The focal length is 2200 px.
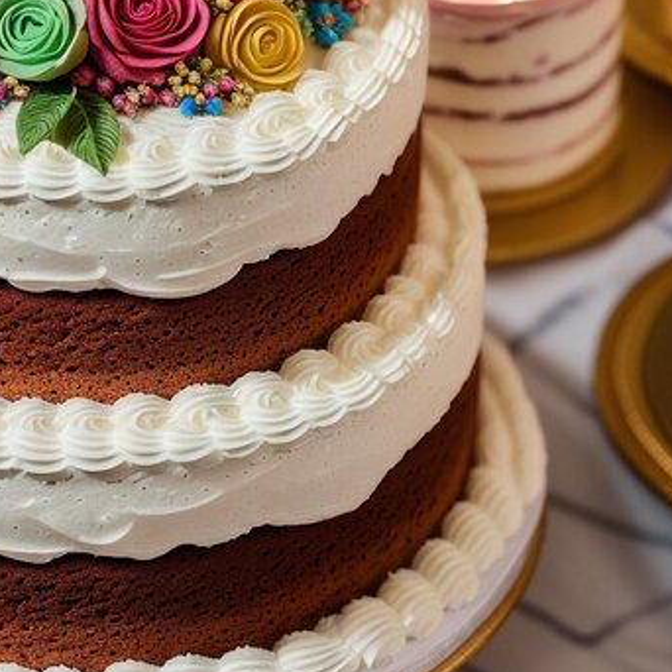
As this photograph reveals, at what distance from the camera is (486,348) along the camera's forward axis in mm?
2195

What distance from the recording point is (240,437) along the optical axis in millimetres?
1666

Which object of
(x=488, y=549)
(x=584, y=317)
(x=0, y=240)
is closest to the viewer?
(x=0, y=240)

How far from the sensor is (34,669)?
176 centimetres

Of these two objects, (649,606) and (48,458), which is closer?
(48,458)

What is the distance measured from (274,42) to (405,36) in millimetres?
143

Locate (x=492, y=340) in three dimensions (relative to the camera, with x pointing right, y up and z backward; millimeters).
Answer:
(157, -5, -2221)

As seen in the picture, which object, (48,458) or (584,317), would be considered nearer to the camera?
(48,458)

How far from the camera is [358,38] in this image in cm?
176

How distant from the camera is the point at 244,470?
5.53 ft

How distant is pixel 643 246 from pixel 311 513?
0.87 m

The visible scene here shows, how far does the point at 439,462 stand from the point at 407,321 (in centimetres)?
16

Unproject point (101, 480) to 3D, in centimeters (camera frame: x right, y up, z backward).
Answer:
(-18, -11, -165)

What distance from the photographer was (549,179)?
252 centimetres

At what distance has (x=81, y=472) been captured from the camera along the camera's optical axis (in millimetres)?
1646

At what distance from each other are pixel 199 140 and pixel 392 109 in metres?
0.19

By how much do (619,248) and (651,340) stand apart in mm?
193

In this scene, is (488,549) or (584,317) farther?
(584,317)

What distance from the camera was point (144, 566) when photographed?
172 cm

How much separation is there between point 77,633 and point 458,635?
1.06 feet

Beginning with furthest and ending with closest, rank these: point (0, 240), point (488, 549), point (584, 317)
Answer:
point (584, 317) → point (488, 549) → point (0, 240)

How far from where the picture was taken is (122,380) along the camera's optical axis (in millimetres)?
1673

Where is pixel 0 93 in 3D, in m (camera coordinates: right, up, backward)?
(-0.25, 0.18, -1.62)
